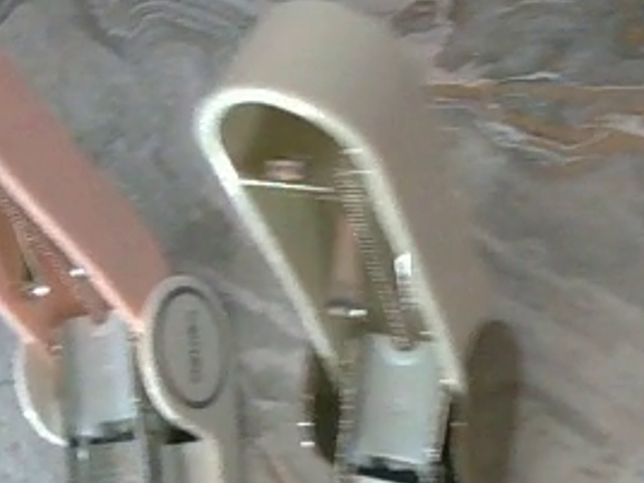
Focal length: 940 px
Estimate depth: pixel x=97, y=253. In cm, please. Roughly is fine.

about 15 cm

What's the z-distance of pixel x=577, y=452 from the camera? In cm, please. Roughly is fine.

about 15 cm

Tell me the distance from the camera to pixel x=541, y=392. In cm, please. Roughly is fine.

about 15 cm

